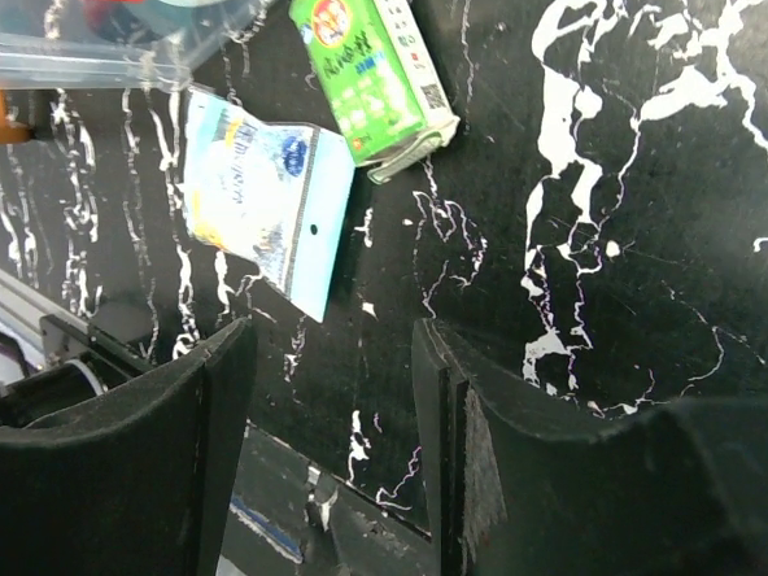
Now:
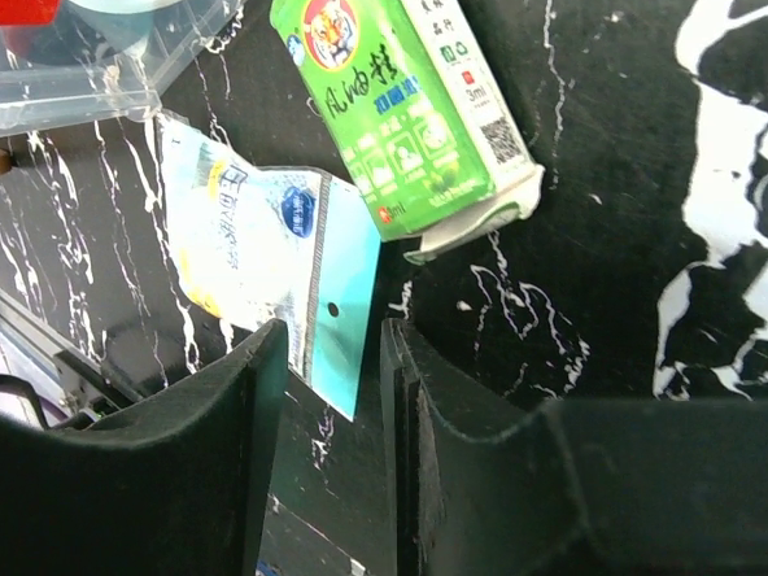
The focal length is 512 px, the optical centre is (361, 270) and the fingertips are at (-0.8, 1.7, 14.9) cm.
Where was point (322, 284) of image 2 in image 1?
[306, 211]
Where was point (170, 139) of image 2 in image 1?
[196, 104]
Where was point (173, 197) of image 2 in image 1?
[193, 151]
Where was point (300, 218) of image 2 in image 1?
[294, 161]
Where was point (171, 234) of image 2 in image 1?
[185, 183]
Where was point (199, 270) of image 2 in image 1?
[207, 207]
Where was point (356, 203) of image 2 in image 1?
[337, 146]
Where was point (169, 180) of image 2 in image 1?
[192, 137]
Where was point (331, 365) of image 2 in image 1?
[308, 277]
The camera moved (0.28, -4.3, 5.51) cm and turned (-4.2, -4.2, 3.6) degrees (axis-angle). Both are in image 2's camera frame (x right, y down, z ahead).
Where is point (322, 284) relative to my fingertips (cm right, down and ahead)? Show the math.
Same point in image 1: (306, 211)
Lens distortion: small
Corrected for the turn = (306, 211) rotated by (4.2, 4.2, -3.6) degrees = (339, 175)
Disparity in y = 175 − 284 = -109 px
Pixels from centre = 175 − 270 = -95 px
Depth = (focal length × move down − pixels from centre × move ahead) / disparity = (512 × (-4.3) − (-95) × 5.51) / (-109) = (-2201.6 − (-523.45)) / (-109) = -1678.15 / (-109) = 15.4 cm
Right of the camera = (x − centre x) × depth / focal length = (322 − 361) × 15.4 / 512 = -1.2 cm
Down from the camera = (y − centre y) × depth / focal length = (284 − 270) × 15.4 / 512 = 0.4 cm
Offset = (right, down, depth) − fingertips = (-1.2, 0.4, 15.4) − (-0.8, 1.7, 14.9) = (-0.4, -1.3, 0.5) cm
Between the fingers? maybe
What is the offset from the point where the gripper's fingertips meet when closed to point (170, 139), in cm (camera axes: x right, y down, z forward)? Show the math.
Same point in image 1: (196, 104)
Lens distortion: small
Corrected for the turn = (196, 104) rotated by (4.2, 4.2, -3.6) degrees = (222, 75)
Disparity in y = 75 − 139 = -64 px
Pixels from centre = 75 − 270 = -195 px
Depth = (focal length × move down − pixels from centre × move ahead) / disparity = (512 × (-4.3) − (-195) × 5.51) / (-64) = (-2201.6 − (-1074.45)) / (-64) = -1127.15 / (-64) = 17.6 cm
Right of the camera = (x − centre x) × depth / focal length = (170 − 361) × 17.6 / 512 = -6.6 cm
Down from the camera = (y − centre y) × depth / focal length = (139 − 270) × 17.6 / 512 = -4.5 cm
Offset = (right, down, depth) − fingertips = (-6.6, -4.5, 17.6) − (-0.8, 1.7, 14.9) = (-5.8, -6.2, 2.7) cm
Between the fingers? no
